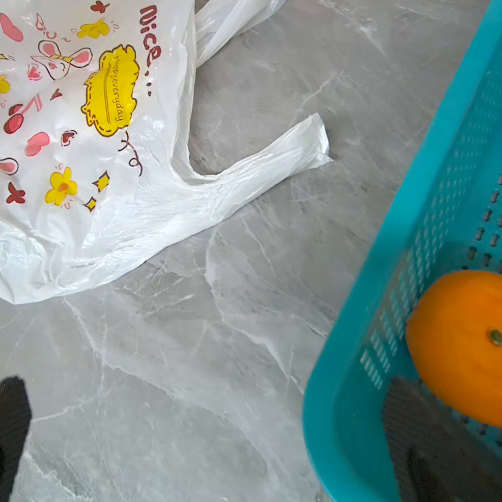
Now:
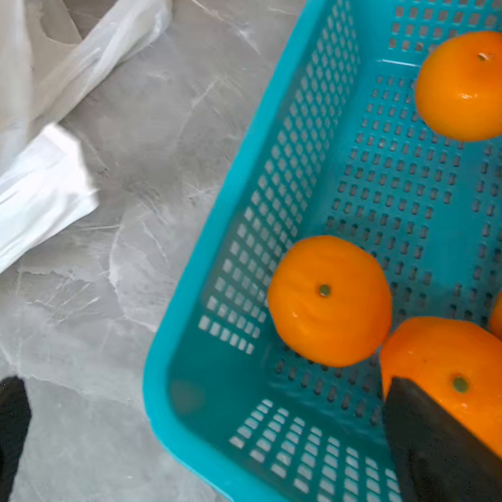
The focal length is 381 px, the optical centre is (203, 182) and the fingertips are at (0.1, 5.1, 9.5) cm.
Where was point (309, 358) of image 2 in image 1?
[463, 412]
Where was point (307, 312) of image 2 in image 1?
[473, 360]
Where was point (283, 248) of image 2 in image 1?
[424, 278]
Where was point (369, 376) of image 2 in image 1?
out of view
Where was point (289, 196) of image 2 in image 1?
[442, 220]
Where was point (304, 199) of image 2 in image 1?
[448, 224]
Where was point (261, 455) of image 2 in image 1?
out of view
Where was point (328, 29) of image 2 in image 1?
out of view
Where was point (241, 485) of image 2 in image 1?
out of view
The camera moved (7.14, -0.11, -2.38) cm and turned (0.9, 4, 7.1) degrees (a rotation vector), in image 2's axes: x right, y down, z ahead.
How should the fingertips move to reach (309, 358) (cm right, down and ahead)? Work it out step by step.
In image 1: (463, 412)
Lens distortion: small
With the camera's turn undone = (463, 412) rotated by (-0.9, -4, -7.1) degrees = (453, 378)
Parallax in x = 453 − 309 = 144 px
Pixels from centre = 453 − 203 = 250 px
Depth = (focal length × move right − pixels from centre × move ahead) ÷ parallax = (381 × 7.14 − 250 × (-2.38)) ÷ 144 = (2720.34 − (-595)) ÷ 144 = 3315.34 ÷ 144 = 23.0 cm
Right of the camera ≈ 6.5 cm
Down from the camera ≈ 10.0 cm
From the fingertips = (right, down, depth) − fingertips = (6.5, 10.0, 23.0) − (0.1, 5.1, 9.5) = (6.4, 4.9, 13.5) cm
Would the fingertips close on that exact spot? no
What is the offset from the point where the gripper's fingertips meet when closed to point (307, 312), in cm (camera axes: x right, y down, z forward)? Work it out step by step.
In image 1: (473, 360)
Lens distortion: small
With the camera's turn undone = (473, 360) rotated by (-0.9, -4, -7.1) degrees = (456, 327)
Parallax in x = 456 − 307 = 149 px
Pixels from centre = 456 − 203 = 253 px
Depth = (focal length × move right − pixels from centre × move ahead) ÷ parallax = (381 × 7.14 − 253 × (-2.38)) ÷ 149 = (2720.34 − (-602.14)) ÷ 149 = 3322.48 ÷ 149 = 22.3 cm
Right of the camera ≈ 6.1 cm
Down from the camera ≈ 7.1 cm
From the fingertips = (right, down, depth) − fingertips = (6.1, 7.1, 22.3) − (0.1, 5.1, 9.5) = (6.0, 2.0, 12.8) cm
Would the fingertips close on that exact spot? no
